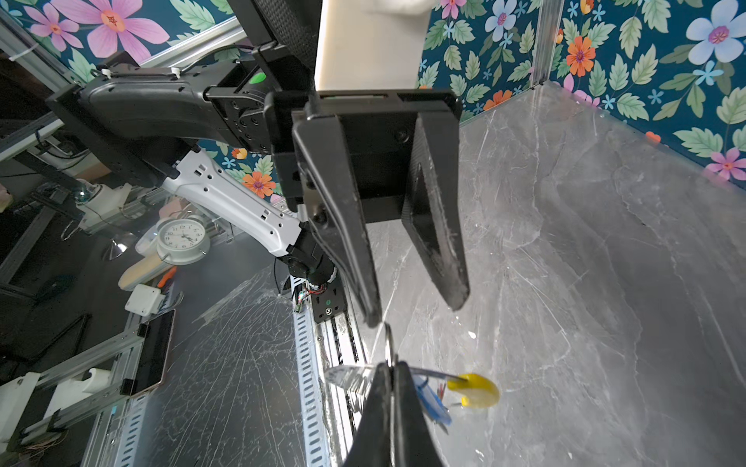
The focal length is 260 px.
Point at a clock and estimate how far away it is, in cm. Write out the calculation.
Pixel: (182, 245)
Edge pixels: (179, 219), (185, 264)
Apparent size = √((185 − 179)² + (264 − 219)²) = 45 px
True size ≈ 11.7 cm
Depth = focal length × true size / apparent size = 260 × 11.7 / 45 = 67.6 cm
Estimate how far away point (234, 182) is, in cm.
42.2
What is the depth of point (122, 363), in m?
0.604
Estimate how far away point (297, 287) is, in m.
0.581
